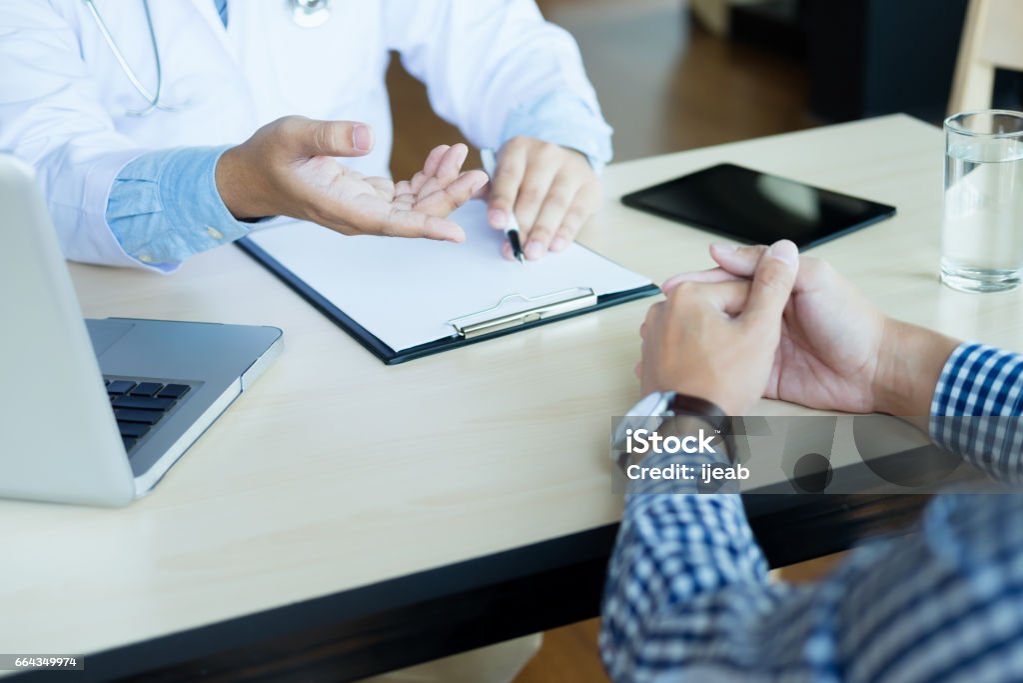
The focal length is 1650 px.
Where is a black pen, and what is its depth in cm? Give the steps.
Pixel: (511, 220)
Endpoints: (484, 147), (521, 262)
Apparent size = √((521 − 484)² + (262 − 147)²) = 121 px
Actual size ≈ 10.0 cm
Distance = focal length × actual size / apparent size = 1650 × 10.0 / 121 = 136.4 cm
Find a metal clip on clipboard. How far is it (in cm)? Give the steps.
Pixel: (521, 314)
Endpoints: (452, 326), (595, 293)
Apparent size = √((595 − 452)² + (326 − 293)²) = 147 px
Actual size ≈ 11.3 cm
Distance = focal length × actual size / apparent size = 1650 × 11.3 / 147 = 126.8 cm
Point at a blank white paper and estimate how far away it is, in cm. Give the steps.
Pixel: (431, 274)
Endpoints: (250, 238), (648, 281)
Apparent size = √((648 − 250)² + (281 − 238)²) = 400 px
Actual size ≈ 32.4 cm
Distance = focal length × actual size / apparent size = 1650 × 32.4 / 400 = 133.7 cm
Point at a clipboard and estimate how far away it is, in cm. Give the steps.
Pixel: (461, 323)
Endpoints: (237, 243), (656, 292)
Apparent size = √((656 − 237)² + (292 − 243)²) = 422 px
Actual size ≈ 32.7 cm
Distance = focal length × actual size / apparent size = 1650 × 32.7 / 422 = 127.9 cm
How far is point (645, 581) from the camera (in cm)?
97.7
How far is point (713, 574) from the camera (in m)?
0.963
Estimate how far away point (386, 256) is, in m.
1.374
